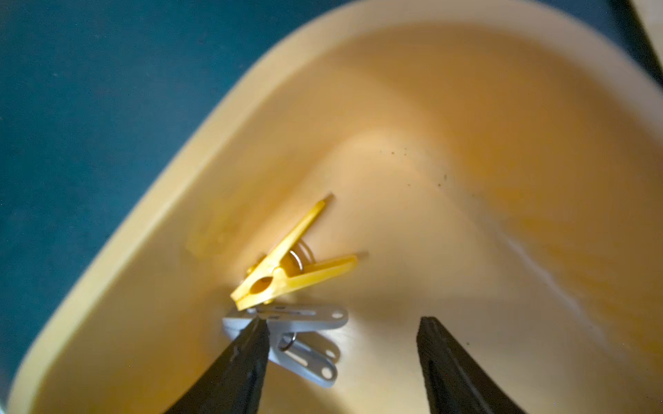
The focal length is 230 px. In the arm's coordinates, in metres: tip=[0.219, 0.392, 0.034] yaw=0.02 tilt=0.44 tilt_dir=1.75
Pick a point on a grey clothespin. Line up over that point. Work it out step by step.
Grey clothespin: pixel (308, 315)
Where the gripper would land: (345, 317)
Offset right in the image ≈ -0.017 m
Offset up in the image ≈ 0.001 m
Image right, in the arm's axes = (cos(yaw), sin(yaw)) = (cos(0.02), sin(0.02)) = (1.000, 0.020)
Image up, in the arm's axes = (-sin(yaw), cos(yaw)) = (-0.020, 1.000)
Move = offset right * image right + offset up * image up = -0.017 * (1.000, 0.020) + 0.001 * (-0.020, 1.000) = (-0.017, 0.001) m
New position = tip + move = (0.219, 0.392) + (-0.017, 0.001) = (0.202, 0.393) m
Length of the move = sqrt((-0.017)^2 + 0.001^2) = 0.017 m
Lined up before the move (within 0.02 m)? 0.017 < 0.02, so yes
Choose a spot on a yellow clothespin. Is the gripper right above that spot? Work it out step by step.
Yellow clothespin: pixel (287, 273)
Where the gripper would land: (345, 317)
Offset right in the image ≈ -0.027 m
Offset up in the image ≈ 0.022 m
Image right, in the arm's axes = (cos(yaw), sin(yaw)) = (cos(0.02), sin(0.02)) = (1.000, 0.020)
Image up, in the arm's axes = (-sin(yaw), cos(yaw)) = (-0.020, 1.000)
Move = offset right * image right + offset up * image up = -0.027 * (1.000, 0.020) + 0.022 * (-0.020, 1.000) = (-0.027, 0.021) m
New position = tip + move = (0.219, 0.392) + (-0.027, 0.021) = (0.192, 0.413) m
Length of the move = sqrt((-0.027)^2 + 0.021^2) = 0.034 m
Lined up (within 0.02 m)? 0.034 >= 0.02, so no
